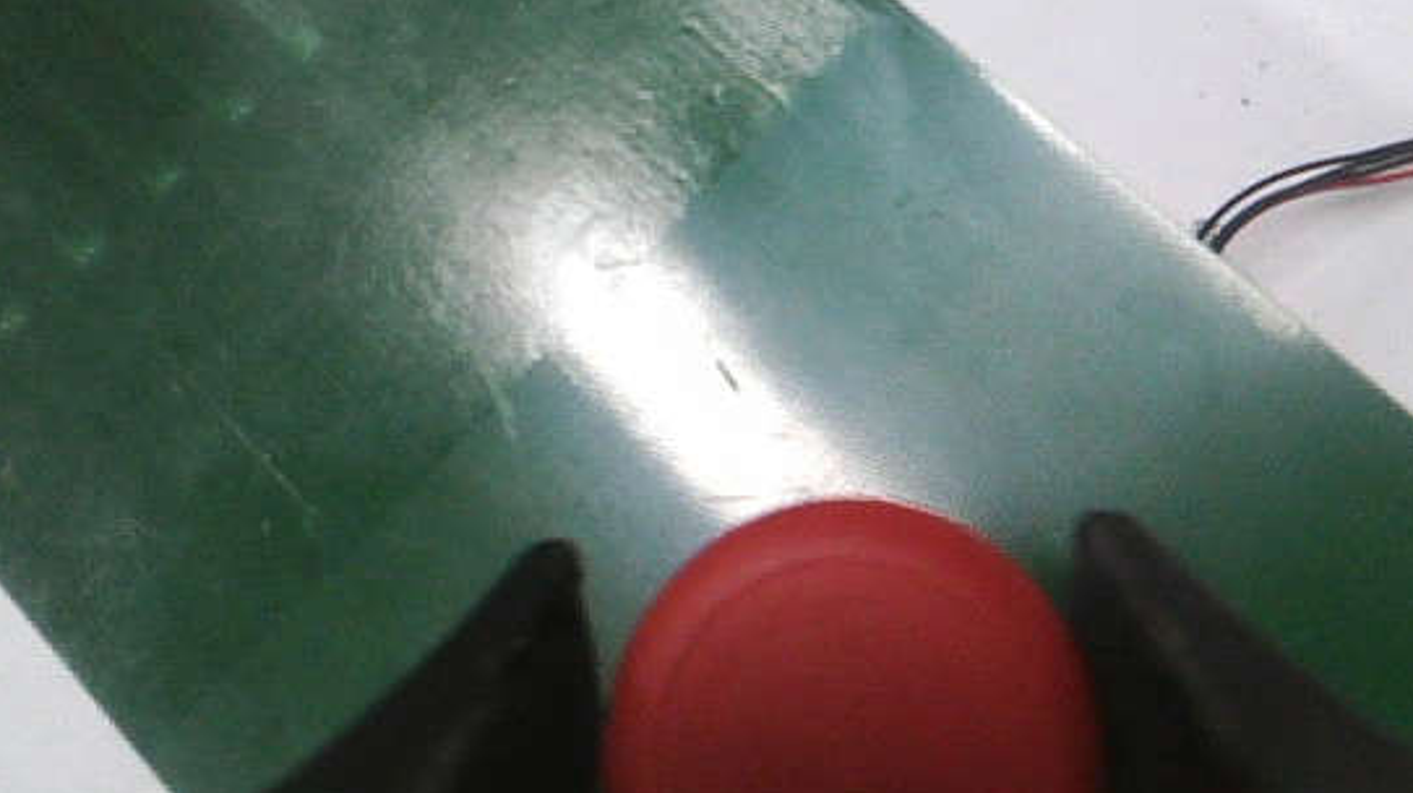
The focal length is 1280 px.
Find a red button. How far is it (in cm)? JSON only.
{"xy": [856, 736], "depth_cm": 10.0}
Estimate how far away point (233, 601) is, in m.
0.172
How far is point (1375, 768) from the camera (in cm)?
7.5
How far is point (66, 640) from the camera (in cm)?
17.3
